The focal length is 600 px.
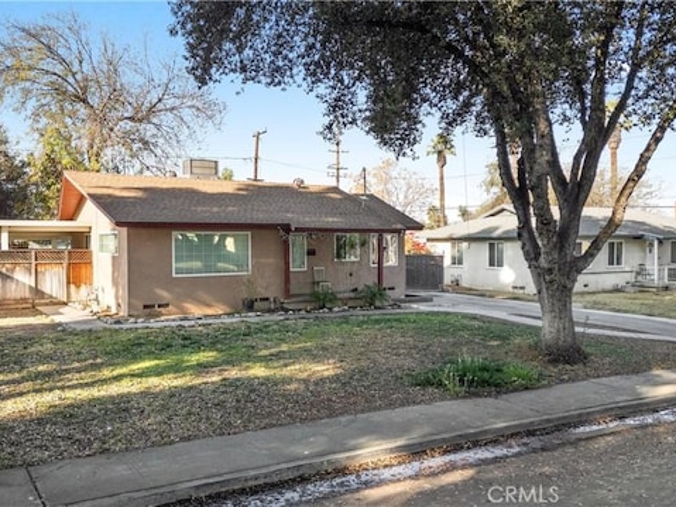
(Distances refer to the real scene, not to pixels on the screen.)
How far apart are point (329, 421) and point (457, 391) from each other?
202 cm

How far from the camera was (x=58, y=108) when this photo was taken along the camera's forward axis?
28.7 m

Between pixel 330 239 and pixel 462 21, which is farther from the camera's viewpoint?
pixel 330 239

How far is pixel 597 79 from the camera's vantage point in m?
9.16

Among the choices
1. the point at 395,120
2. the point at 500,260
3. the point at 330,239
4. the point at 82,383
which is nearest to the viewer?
the point at 82,383

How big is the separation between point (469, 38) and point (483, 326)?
276 inches

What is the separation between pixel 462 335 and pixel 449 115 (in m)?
4.44

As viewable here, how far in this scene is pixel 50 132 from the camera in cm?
2766

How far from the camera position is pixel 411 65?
31.2 feet

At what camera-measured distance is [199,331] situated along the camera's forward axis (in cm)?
1291

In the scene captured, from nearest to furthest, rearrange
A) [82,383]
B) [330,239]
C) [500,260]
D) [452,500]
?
[452,500] < [82,383] < [330,239] < [500,260]

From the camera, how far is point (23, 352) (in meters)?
10.0

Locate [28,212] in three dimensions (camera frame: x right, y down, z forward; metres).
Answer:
(-15.40, -2.04, 29.50)

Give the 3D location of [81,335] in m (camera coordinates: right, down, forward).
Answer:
(-5.24, 1.67, 12.12)

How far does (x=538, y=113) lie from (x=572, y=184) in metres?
1.39

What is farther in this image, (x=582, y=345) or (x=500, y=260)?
(x=500, y=260)

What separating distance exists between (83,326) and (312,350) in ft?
19.8

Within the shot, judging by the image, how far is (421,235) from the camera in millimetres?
32748

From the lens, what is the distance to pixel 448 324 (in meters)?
14.2

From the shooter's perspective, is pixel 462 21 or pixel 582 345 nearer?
pixel 462 21

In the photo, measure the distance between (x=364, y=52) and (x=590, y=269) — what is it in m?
19.6

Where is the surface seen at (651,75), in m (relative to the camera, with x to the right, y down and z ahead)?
(5.16, -2.93, 10.01)

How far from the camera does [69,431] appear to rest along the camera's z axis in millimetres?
5788
